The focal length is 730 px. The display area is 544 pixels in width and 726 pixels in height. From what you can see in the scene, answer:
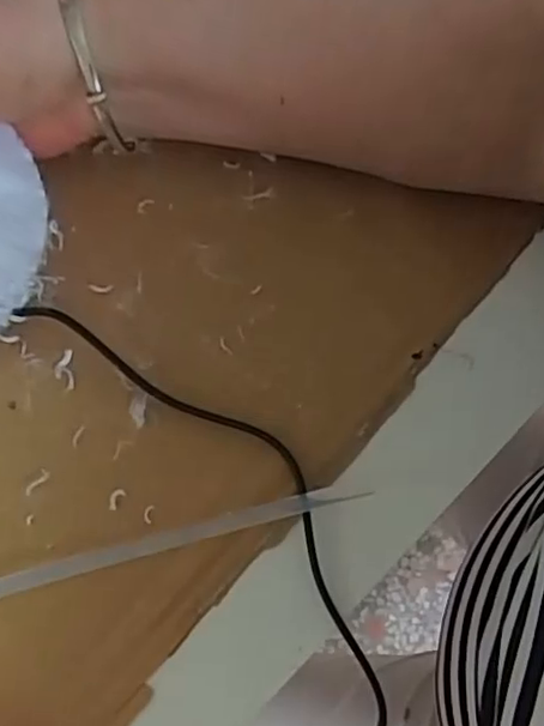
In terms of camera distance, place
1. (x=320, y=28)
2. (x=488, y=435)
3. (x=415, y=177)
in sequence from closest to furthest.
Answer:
(x=320, y=28) < (x=415, y=177) < (x=488, y=435)

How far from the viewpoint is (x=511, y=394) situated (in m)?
0.386

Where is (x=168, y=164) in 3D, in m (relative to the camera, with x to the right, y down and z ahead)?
(-0.047, -0.089, 0.363)

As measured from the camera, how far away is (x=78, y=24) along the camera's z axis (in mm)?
314

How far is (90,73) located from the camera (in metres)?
0.317

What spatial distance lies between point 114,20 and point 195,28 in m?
0.031

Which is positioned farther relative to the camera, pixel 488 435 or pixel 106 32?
pixel 488 435

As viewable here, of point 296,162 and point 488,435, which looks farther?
point 488,435

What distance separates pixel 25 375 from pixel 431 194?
19.8 cm

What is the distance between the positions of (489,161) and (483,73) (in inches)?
1.46

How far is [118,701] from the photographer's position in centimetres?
28.3

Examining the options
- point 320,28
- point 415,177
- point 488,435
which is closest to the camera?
point 320,28

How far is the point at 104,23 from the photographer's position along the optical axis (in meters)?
0.314

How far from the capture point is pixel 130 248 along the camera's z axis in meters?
0.350

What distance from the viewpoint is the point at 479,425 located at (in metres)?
0.395

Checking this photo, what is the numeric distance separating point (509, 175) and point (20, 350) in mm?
227

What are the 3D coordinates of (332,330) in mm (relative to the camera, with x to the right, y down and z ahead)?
(27, -13, 331)

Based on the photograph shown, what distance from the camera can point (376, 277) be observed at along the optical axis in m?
0.338

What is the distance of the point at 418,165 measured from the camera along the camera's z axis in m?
0.332

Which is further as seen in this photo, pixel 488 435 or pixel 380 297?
pixel 488 435

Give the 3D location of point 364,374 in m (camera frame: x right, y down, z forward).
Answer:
(0.041, 0.006, 0.324)

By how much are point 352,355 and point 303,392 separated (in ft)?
0.092

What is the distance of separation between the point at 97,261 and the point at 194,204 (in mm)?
52
